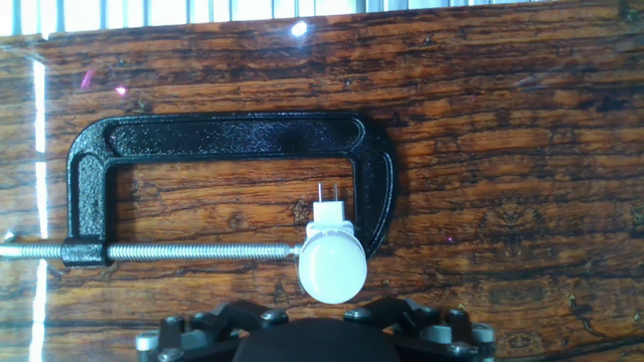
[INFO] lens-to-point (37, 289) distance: 42 cm.
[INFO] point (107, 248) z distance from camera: 40 cm.
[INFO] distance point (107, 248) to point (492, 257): 35 cm.
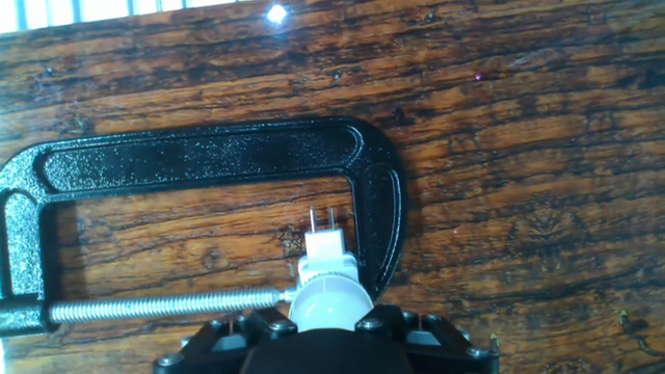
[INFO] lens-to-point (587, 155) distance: 36 cm.
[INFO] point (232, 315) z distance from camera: 35 cm.
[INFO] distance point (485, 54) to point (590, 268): 18 cm.
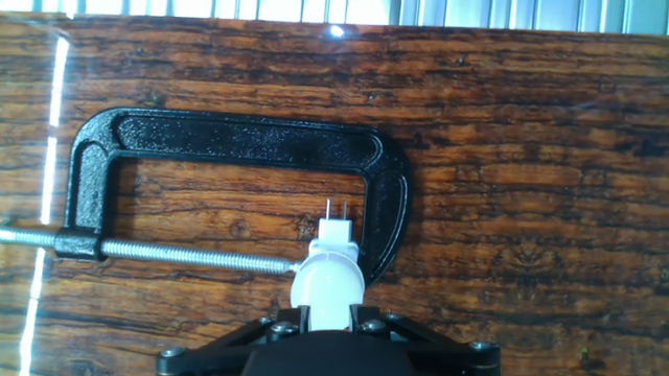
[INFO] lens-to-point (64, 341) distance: 42 cm.
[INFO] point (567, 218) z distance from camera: 41 cm.
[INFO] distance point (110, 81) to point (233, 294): 22 cm.
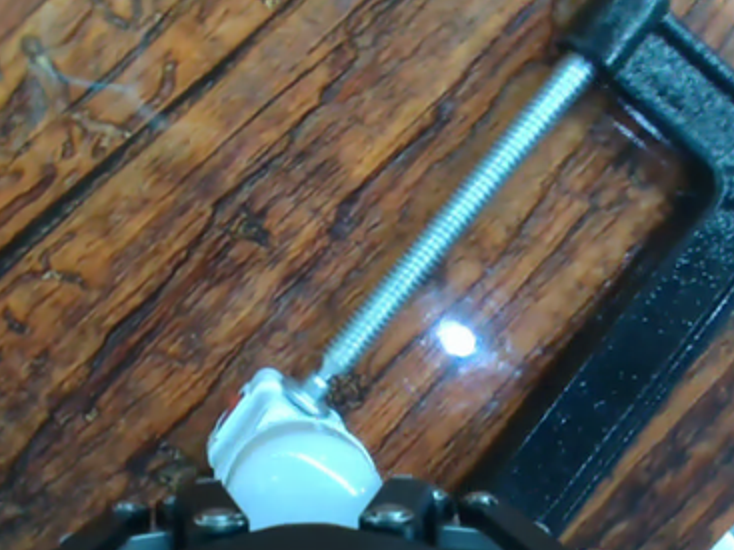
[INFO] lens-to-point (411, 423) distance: 39 cm.
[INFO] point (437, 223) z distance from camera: 36 cm.
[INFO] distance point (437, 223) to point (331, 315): 6 cm.
